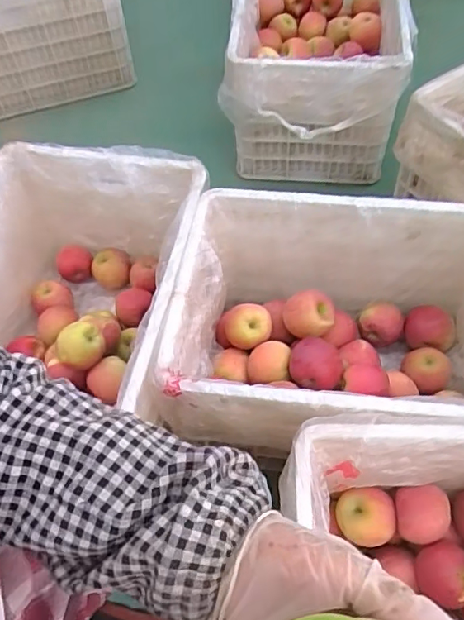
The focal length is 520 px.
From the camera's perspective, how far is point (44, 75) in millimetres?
1418

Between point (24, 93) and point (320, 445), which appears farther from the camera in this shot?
point (24, 93)

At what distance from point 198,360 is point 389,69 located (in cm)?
67.3

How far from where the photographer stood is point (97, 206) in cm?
94.5

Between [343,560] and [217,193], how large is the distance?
653mm

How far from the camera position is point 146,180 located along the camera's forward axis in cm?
87.6

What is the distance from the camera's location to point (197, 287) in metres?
0.739

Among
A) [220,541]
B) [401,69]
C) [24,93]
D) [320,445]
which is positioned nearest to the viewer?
[220,541]

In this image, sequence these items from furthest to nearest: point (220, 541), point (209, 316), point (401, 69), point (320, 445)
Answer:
1. point (401, 69)
2. point (209, 316)
3. point (320, 445)
4. point (220, 541)

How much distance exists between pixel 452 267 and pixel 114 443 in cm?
71.5

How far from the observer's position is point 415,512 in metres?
0.648

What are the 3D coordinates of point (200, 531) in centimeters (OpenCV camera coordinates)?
(-1.6, 11.0, 25.2)

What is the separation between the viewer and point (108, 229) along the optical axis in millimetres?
993

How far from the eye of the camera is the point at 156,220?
91.7 centimetres

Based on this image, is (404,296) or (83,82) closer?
(404,296)

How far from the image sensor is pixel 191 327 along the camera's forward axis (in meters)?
0.727

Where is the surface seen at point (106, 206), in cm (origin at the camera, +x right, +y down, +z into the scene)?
(-21.9, -18.0, 94.0)

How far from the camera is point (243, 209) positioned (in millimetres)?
833

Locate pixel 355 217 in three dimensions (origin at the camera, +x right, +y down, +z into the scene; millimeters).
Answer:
(189, -139, 804)

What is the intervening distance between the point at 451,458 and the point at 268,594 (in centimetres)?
38.4

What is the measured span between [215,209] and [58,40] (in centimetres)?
84.4

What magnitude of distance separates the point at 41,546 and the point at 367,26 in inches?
50.09

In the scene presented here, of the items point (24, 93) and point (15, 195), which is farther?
point (24, 93)
